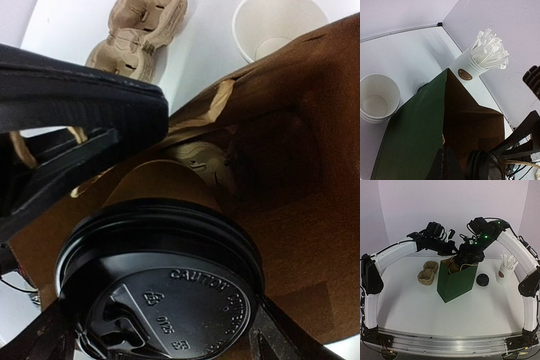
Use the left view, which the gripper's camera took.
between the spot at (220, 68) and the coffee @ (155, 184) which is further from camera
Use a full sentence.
Of the spot at (220, 68) and the coffee @ (155, 184), the one sitting further away is the spot at (220, 68).
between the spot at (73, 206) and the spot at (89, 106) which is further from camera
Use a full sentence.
Of the spot at (73, 206) and the spot at (89, 106), the one sitting further away is the spot at (73, 206).
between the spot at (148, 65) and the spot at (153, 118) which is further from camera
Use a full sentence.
Of the spot at (148, 65) and the spot at (153, 118), the one sitting further away is the spot at (148, 65).
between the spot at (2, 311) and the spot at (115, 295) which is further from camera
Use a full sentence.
Of the spot at (2, 311) and the spot at (115, 295), the one sitting further away is the spot at (2, 311).
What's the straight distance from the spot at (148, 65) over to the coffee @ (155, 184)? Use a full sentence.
The coffee @ (155, 184) lies at a distance from the spot at (148, 65) of about 26.3 cm.
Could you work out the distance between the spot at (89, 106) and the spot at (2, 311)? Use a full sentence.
The actual distance between the spot at (89, 106) and the spot at (2, 311) is close to 92.5 cm.
